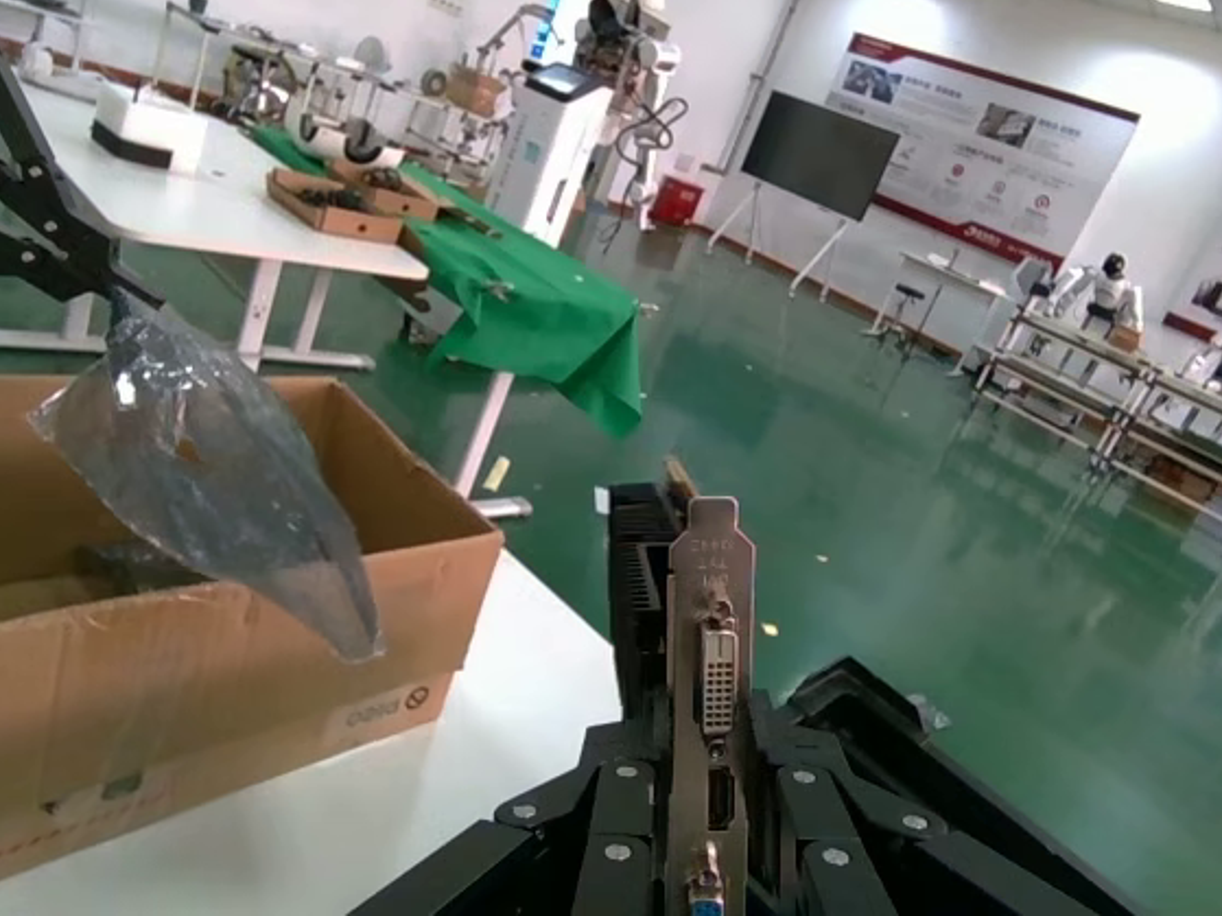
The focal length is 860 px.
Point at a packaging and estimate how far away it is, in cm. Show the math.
Location: (473, 90)
Edges: (448, 82), (497, 101)
Span in the image = √((497 − 448)² + (101 − 82)²) = 53 px
True span ≈ 35.9 cm
Depth = focal length × true span ÷ span in the image = 860 × 35.9 ÷ 53 = 582.5 cm
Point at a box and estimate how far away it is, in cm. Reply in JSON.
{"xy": [114, 713], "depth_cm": 42.3}
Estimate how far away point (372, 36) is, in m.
6.298
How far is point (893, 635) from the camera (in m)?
2.646
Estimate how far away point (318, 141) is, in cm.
219.1
